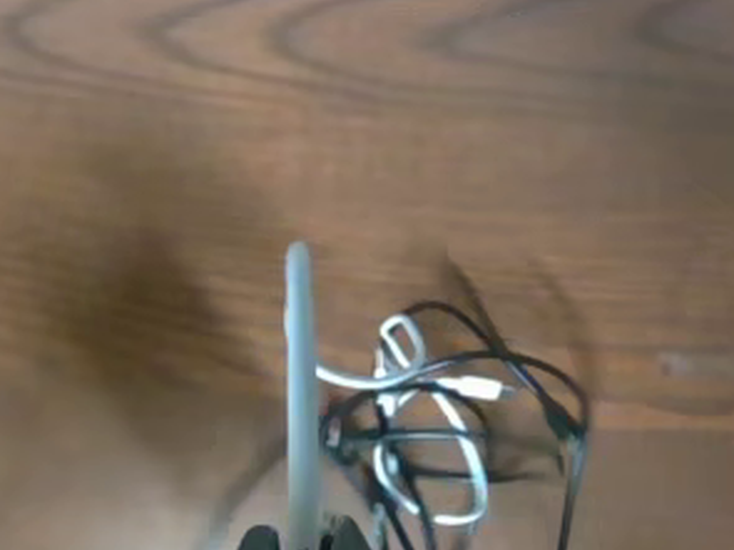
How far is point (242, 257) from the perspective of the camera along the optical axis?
0.52 meters

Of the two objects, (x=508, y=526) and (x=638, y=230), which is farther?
(x=638, y=230)

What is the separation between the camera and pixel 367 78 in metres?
0.55

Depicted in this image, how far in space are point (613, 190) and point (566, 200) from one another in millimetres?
29

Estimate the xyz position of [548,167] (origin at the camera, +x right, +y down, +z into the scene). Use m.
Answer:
(0.112, -0.067, 0.525)

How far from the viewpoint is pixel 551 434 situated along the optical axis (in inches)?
19.05

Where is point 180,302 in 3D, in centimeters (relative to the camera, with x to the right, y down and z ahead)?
(-12.2, 1.8, 51.7)

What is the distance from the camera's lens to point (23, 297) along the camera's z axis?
52.4 centimetres

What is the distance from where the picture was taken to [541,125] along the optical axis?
20.95 inches

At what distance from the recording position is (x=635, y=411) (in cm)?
48.4

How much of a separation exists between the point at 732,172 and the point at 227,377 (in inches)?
13.12

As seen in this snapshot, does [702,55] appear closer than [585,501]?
No

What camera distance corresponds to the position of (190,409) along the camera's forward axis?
0.50 meters

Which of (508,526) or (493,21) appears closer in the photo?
(508,526)

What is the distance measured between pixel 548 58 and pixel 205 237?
0.25 metres

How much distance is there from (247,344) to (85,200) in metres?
0.15

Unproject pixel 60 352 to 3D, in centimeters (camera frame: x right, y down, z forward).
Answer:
(-20.2, 5.1, 51.3)

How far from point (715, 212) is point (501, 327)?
0.15m

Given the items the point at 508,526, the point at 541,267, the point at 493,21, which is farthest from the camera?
the point at 493,21

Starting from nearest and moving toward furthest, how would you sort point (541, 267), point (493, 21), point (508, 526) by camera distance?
point (508, 526) < point (541, 267) < point (493, 21)

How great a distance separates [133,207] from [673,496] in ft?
1.24

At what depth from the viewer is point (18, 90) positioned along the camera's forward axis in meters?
0.56

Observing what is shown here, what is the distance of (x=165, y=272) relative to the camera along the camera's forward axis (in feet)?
1.72
